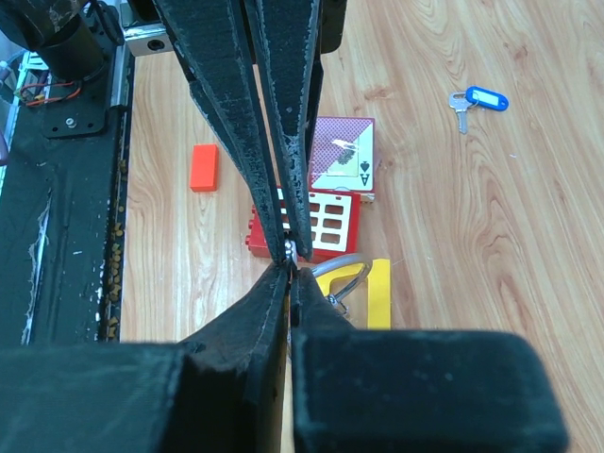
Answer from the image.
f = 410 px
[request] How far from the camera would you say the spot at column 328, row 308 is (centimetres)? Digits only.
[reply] 10.0
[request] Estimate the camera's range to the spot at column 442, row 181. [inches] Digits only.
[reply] 16.3
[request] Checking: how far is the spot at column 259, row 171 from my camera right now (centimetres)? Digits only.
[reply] 11.3
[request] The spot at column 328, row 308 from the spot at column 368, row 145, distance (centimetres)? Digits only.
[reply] 33.3
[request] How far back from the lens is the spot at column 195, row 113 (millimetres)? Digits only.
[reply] 464
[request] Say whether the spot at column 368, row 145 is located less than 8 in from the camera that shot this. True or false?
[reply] false
